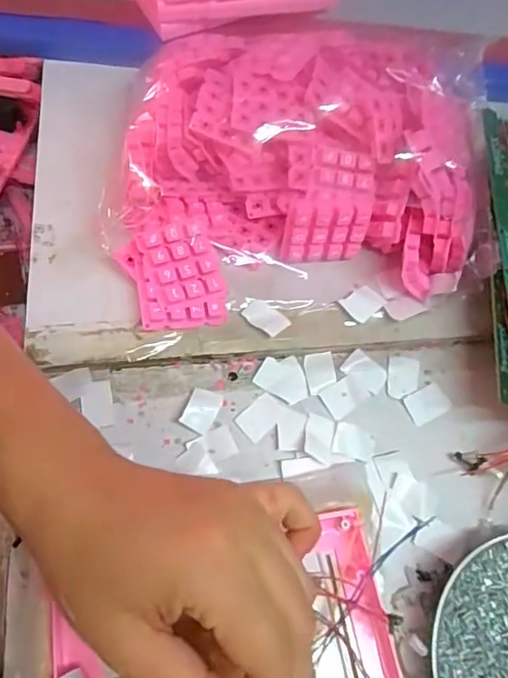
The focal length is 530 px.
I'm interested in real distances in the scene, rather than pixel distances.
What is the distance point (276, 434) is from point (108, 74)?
0.35 meters

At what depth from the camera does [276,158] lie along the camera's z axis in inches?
14.82

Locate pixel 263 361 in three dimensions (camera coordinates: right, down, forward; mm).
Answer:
(6, 15, 368)

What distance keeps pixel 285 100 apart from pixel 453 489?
0.915 ft

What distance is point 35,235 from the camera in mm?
374

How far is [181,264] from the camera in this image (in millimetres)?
353

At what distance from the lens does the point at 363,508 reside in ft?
1.02

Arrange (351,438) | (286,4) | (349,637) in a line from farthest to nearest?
1. (286,4)
2. (351,438)
3. (349,637)

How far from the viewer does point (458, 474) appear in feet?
1.17

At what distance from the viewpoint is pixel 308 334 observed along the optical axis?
0.37 metres

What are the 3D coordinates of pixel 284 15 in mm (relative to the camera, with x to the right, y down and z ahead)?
(27, -287, 454)

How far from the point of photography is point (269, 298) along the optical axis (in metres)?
0.38

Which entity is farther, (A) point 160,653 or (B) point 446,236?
(B) point 446,236

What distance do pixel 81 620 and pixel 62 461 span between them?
2.36 inches

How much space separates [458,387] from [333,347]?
8.9cm

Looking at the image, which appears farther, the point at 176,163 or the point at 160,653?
the point at 176,163

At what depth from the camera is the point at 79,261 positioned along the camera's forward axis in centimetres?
36.9

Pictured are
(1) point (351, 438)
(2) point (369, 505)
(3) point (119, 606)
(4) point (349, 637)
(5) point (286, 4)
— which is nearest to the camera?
(3) point (119, 606)

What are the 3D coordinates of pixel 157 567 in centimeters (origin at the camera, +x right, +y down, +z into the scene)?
(-3.4, 7.8, 18.8)

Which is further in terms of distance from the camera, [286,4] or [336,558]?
[286,4]

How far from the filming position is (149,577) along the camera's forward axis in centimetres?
18.8

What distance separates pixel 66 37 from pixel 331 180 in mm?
278

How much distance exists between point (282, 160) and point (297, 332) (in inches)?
4.93
